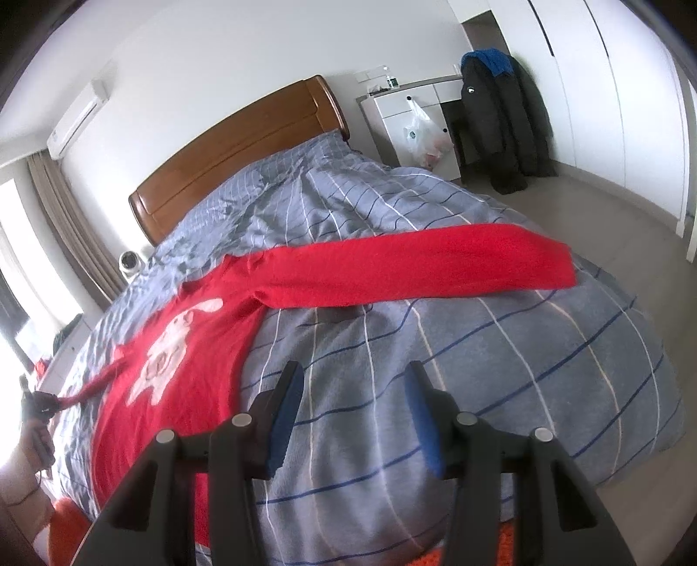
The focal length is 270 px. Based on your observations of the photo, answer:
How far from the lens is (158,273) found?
0.89 m

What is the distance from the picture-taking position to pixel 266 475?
0.06 metres

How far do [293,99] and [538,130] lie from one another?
1.64 metres

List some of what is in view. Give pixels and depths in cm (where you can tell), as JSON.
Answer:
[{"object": "small red sweater", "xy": [174, 348], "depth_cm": 31.4}, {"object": "dark coat", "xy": [505, 122], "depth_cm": 115.8}, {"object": "orange rug", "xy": [506, 546]}, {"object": "hanging bag", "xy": [422, 131], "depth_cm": 130.0}, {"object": "grey checked bed cover", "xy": [478, 370], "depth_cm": 13.1}, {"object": "wooden headboard", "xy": [226, 166], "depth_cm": 154.6}]

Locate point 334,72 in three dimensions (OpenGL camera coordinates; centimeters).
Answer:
(-12.5, 161.3, -140.8)

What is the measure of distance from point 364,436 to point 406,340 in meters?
0.07

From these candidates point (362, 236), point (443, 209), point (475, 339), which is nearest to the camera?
point (475, 339)

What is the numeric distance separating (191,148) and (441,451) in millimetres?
2137

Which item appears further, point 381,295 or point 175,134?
point 175,134

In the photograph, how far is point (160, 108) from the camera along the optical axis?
1.26 meters

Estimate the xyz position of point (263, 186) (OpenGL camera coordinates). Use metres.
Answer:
(-0.451, 0.574, -1.240)

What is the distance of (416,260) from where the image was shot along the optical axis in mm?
232

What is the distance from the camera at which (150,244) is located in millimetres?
1792

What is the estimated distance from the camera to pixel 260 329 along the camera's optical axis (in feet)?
0.91

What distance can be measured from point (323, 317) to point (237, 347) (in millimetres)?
95

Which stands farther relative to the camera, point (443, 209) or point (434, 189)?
point (434, 189)

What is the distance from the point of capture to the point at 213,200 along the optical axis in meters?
1.36

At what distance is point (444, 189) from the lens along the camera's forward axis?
12.89 inches
